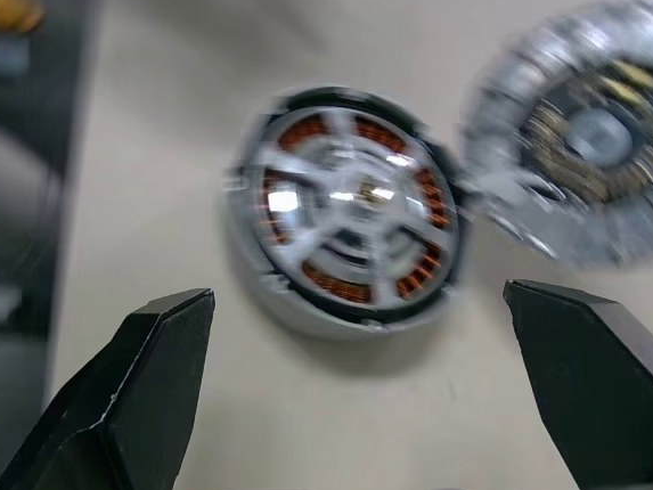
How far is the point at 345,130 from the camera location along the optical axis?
0.585ft

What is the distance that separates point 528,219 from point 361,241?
0.059m

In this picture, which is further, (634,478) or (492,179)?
(492,179)

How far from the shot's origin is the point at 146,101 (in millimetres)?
175

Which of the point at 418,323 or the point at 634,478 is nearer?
the point at 634,478

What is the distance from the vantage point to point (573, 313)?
0.266 ft

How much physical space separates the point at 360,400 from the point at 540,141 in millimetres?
113

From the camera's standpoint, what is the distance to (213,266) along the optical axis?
0.160 meters

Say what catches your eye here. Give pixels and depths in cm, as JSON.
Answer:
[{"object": "spoked rotor", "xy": [349, 215], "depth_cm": 16.5}]

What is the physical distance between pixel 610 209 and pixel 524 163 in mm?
31

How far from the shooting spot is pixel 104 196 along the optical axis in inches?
6.17

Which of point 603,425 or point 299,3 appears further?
point 299,3

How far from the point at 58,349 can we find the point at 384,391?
0.112 metres

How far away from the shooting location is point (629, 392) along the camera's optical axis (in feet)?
0.218

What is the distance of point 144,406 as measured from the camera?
2.54 inches

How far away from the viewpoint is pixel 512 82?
0.533ft

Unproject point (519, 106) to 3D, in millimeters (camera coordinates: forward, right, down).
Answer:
(162, 69, -50)

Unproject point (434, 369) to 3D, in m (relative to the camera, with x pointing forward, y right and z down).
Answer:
(0.175, 0.042, 0.048)
